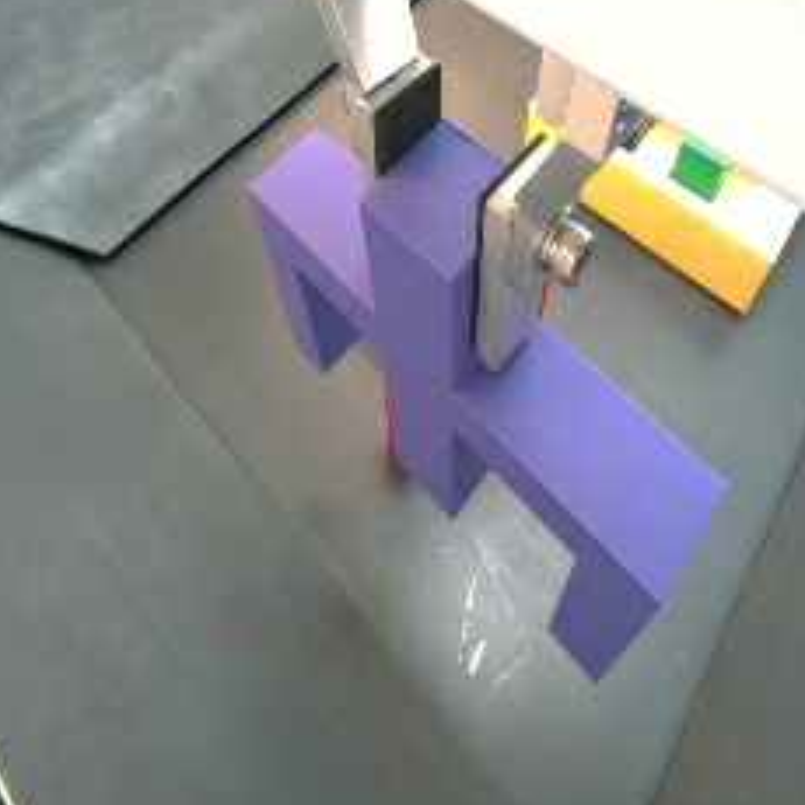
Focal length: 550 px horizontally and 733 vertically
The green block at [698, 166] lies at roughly 17 inches from the camera.
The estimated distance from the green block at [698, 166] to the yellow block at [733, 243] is 2 inches.
